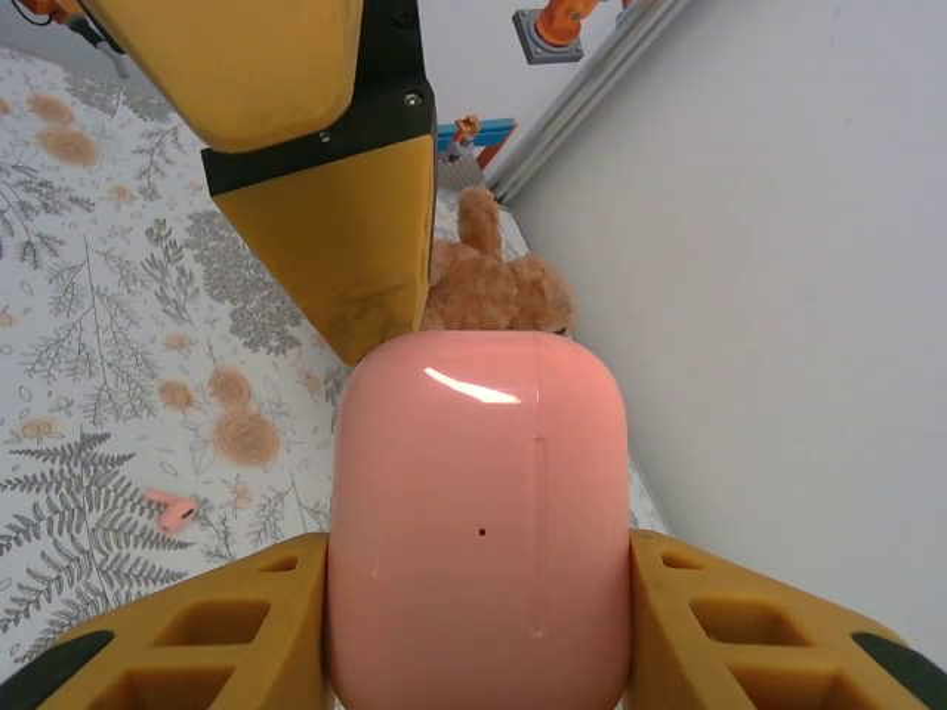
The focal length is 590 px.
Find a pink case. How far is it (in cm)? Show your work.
Location: (481, 565)
Edges: (333, 520), (628, 520)
Size in pixels = 628 - 333 = 295 px
Physical size: about 4.3 cm
Distance from the camera = focal length * physical size / size in pixels = 590 * 4.3 / 295 = 8.6 cm
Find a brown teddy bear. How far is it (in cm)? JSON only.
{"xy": [481, 292], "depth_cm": 56.6}
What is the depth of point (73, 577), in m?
0.308
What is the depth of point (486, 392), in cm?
8.4
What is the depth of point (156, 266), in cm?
45.1
